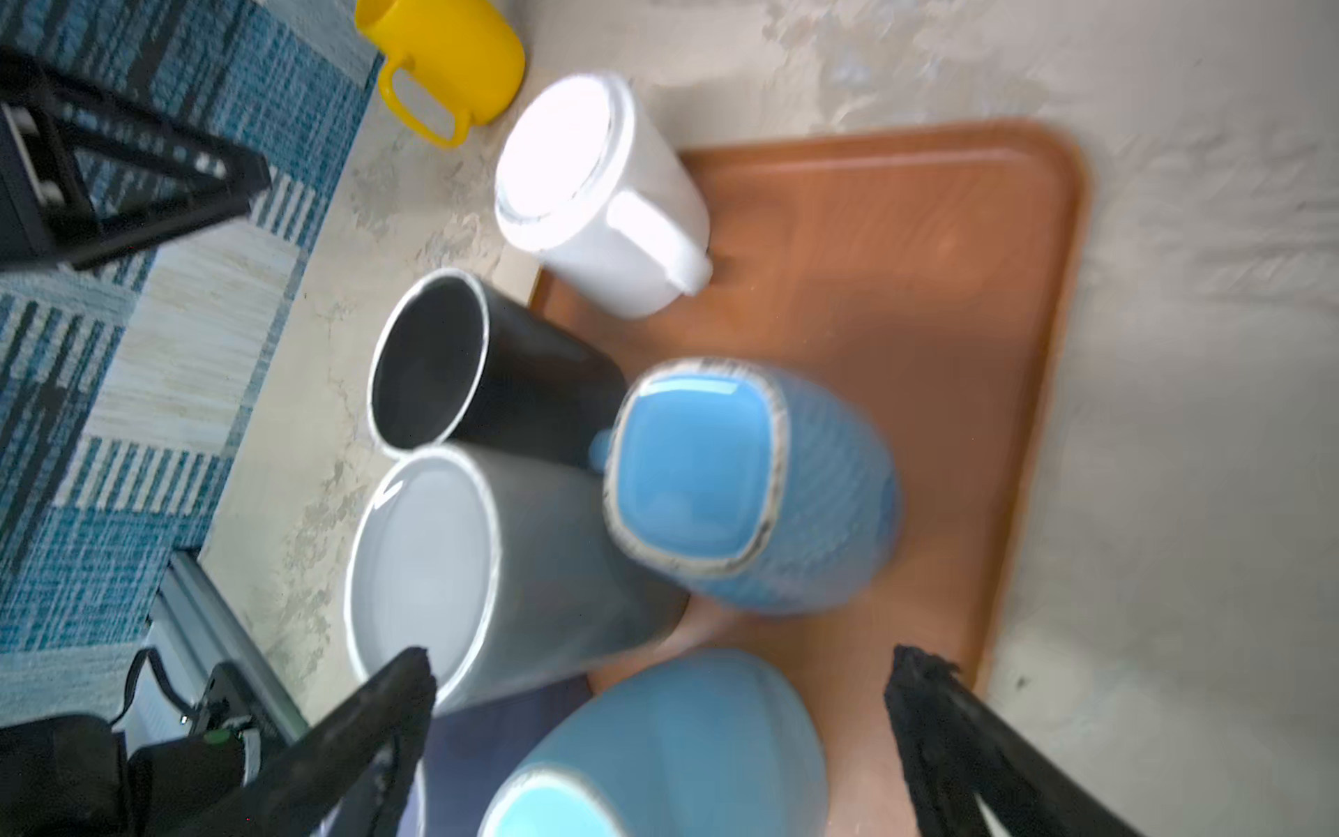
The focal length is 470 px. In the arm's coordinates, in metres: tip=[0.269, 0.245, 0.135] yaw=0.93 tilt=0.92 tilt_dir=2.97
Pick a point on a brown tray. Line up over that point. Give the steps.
Brown tray: pixel (906, 290)
Where the gripper would land: (804, 628)
Offset right in the picture ≈ 0.058 m
Offset up in the picture ≈ 0.127 m
Picture right, in the arm's axes = (cos(yaw), sin(yaw)) = (cos(0.93), sin(0.93)) = (0.598, 0.802)
Picture up, in the arm's axes = (-sin(yaw), cos(yaw)) = (-0.802, 0.598)
Move = offset right · picture right + offset up · picture up = 0.058 · (0.598, 0.802) + 0.127 · (-0.802, 0.598) = (-0.067, 0.122) m
Target = tip + move = (0.269, 0.245) + (-0.067, 0.122) = (0.202, 0.367) m
Distance to move = √((-0.067)² + 0.122²) = 0.139 m
Lined up before the move (within 0.02 m)? 0.139 ≥ 0.02, so no
